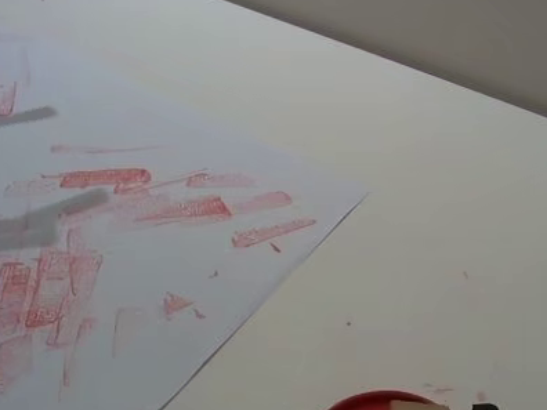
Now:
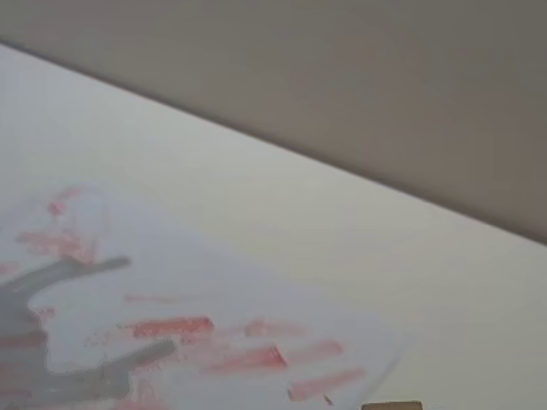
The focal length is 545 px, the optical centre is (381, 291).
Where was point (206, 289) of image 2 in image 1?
[142, 140]
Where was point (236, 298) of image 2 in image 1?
[176, 150]
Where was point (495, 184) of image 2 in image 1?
[461, 34]
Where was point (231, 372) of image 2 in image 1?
[170, 221]
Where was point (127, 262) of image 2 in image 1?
[52, 113]
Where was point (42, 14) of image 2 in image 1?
out of view
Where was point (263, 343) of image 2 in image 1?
[205, 193]
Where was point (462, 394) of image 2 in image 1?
[419, 244]
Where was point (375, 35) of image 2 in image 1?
out of view
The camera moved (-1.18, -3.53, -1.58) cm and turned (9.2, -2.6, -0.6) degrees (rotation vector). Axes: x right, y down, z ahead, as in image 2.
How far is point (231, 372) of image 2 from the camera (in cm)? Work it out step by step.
In image 1: (170, 221)
Lens distortion: small
Without the rotation = (170, 221) rotated by (-9.2, 2.6, 0.6) degrees = (200, 307)
Shift in y = 307 - 372 = -65 px
Pixels from centre = 307 - 291 = 16 px
Depth = (focal length * move down - pixels from centre * move ahead) / shift = (545 * (-3.53) - 16 * (-1.58)) / (-65) = (-1923.85 - (-25.28)) / (-65) = -1898.57 / (-65) = 29.2 cm
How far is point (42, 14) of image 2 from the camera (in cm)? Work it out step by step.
In image 1: out of view, so can't triangulate
Depth ~ 55.6 cm
